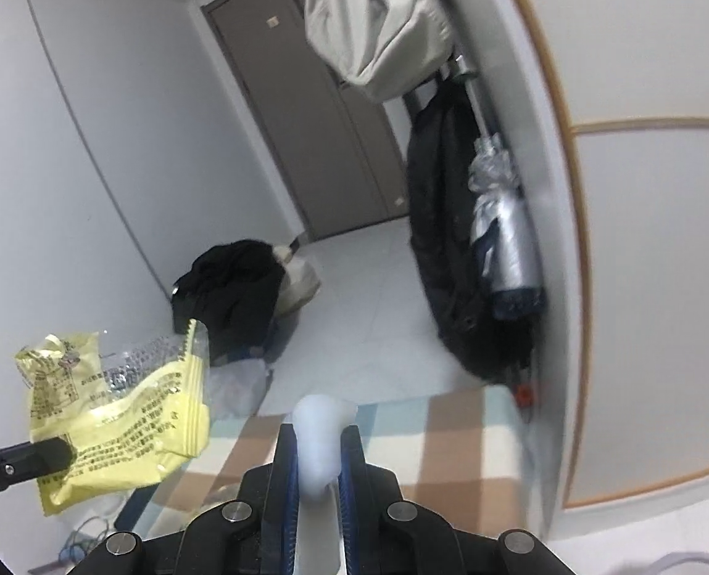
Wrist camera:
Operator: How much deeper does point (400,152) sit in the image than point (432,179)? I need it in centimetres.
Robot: Approximately 186 centimeters
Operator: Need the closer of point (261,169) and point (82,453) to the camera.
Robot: Point (82,453)
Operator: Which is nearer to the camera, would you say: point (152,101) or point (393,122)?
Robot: Point (152,101)
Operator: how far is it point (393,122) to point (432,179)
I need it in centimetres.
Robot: Approximately 199 centimeters
